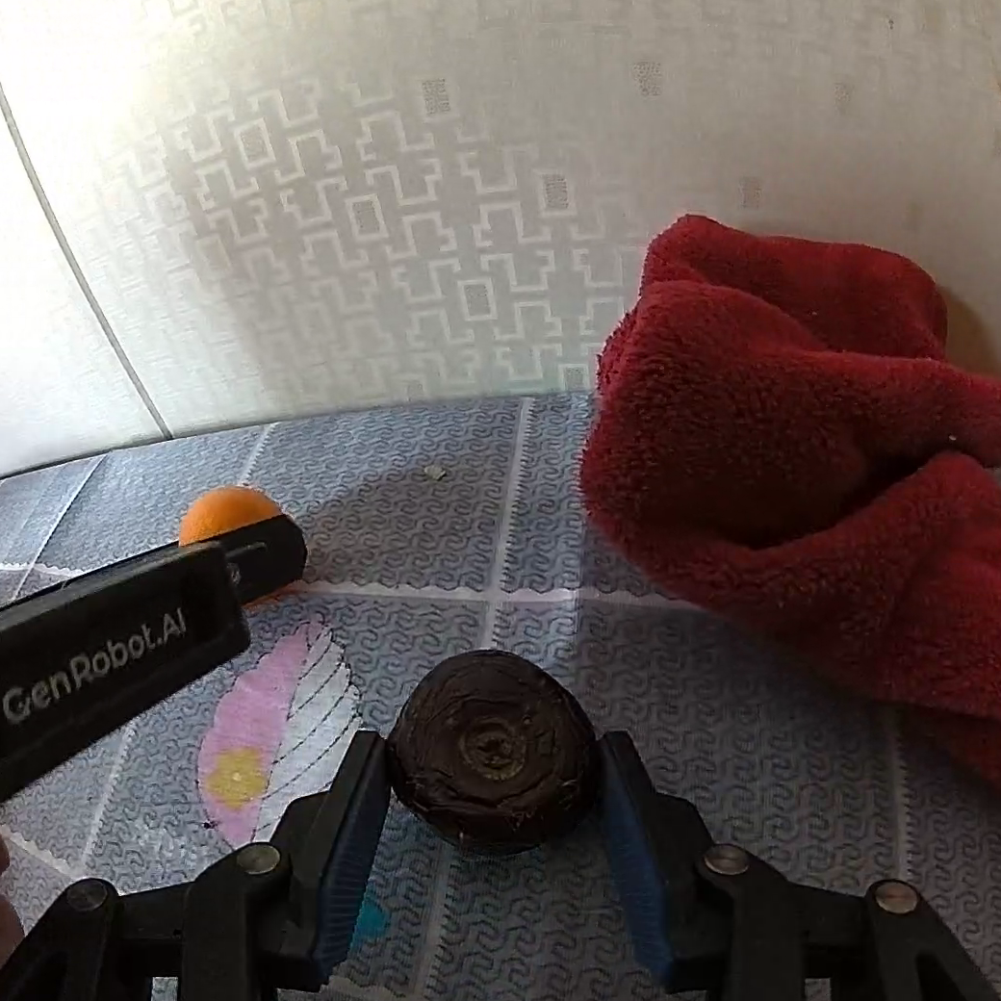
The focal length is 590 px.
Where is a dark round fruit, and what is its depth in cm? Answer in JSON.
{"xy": [494, 757], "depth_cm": 10.8}
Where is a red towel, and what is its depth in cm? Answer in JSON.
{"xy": [788, 452], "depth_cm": 9.8}
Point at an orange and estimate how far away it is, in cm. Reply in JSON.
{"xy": [226, 509], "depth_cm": 15.3}
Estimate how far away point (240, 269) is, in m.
0.18
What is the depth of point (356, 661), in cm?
15.4
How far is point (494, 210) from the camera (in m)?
0.16
